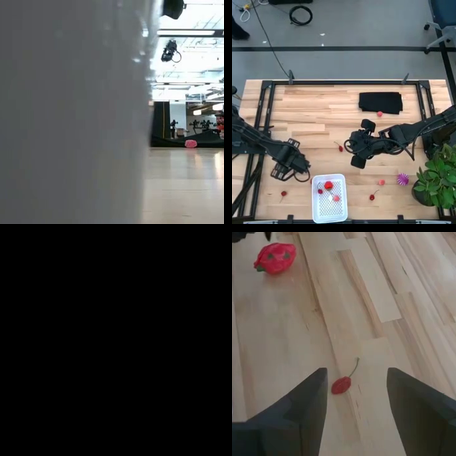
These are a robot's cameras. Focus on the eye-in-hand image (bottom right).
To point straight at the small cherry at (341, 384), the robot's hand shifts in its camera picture down.
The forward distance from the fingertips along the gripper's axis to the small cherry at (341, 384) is 172 mm.
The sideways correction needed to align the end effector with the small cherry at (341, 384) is 7 mm to the left.
